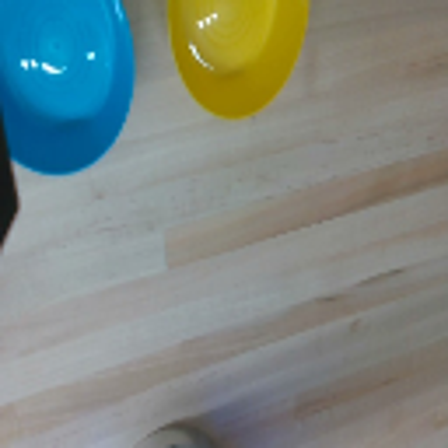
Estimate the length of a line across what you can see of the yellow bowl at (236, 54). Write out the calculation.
Actual span ≈ 10.4 cm
Edge pixels: (176, 59), (295, 59)
Span in the image = 295 - 176 = 119 px
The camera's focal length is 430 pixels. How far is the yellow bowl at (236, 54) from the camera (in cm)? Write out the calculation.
Depth = focal length · actual span / span in the image = 430 · 10.4 / 119 = 37.6 cm
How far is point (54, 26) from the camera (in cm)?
35.1
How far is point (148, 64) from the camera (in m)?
0.381
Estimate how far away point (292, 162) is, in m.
0.453
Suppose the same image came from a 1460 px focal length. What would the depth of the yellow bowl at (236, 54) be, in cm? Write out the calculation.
Depth = focal length · actual span / span in the image = 1460 · 10.4 / 119 = 127.6 cm
